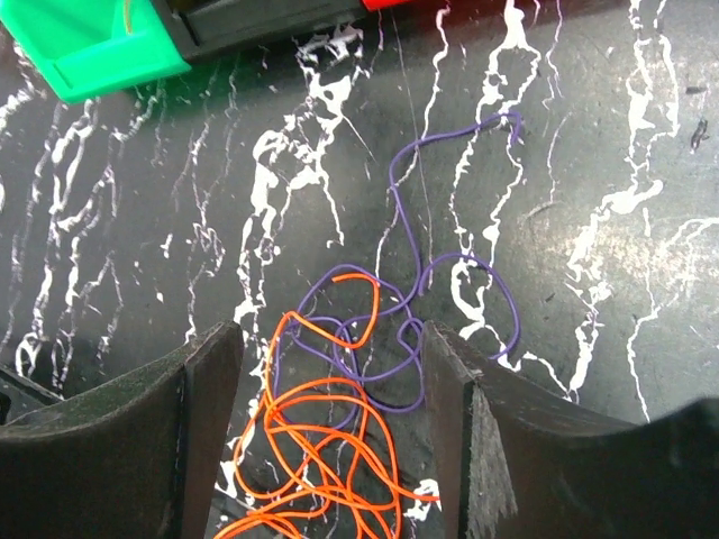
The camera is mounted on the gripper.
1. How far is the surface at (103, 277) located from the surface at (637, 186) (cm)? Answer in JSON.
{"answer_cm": 34.0}
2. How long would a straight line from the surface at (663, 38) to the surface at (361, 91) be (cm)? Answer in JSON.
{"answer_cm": 14.4}
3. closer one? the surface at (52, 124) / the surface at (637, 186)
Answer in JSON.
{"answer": "surface at (637, 186)"}
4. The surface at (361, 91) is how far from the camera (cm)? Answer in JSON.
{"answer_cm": 27.3}
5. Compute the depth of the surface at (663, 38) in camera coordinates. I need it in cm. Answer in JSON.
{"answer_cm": 20.8}
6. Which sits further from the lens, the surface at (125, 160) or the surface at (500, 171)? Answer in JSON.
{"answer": "surface at (125, 160)"}
